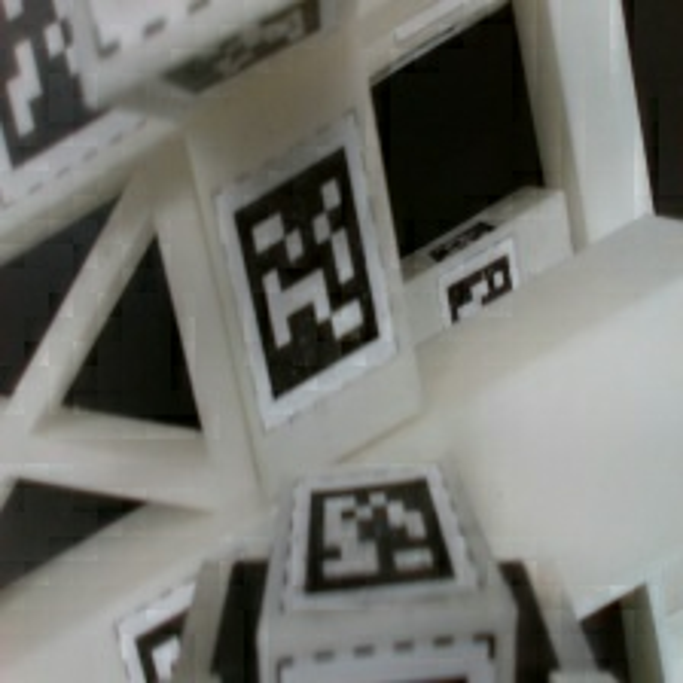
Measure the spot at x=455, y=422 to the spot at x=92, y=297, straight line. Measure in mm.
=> 65
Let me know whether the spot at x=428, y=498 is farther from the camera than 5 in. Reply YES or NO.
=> NO
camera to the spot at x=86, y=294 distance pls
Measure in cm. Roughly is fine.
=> 9
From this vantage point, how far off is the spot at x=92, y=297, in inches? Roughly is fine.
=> 3
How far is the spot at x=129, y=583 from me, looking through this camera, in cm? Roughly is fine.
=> 9
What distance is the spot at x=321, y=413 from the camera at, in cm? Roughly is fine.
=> 8
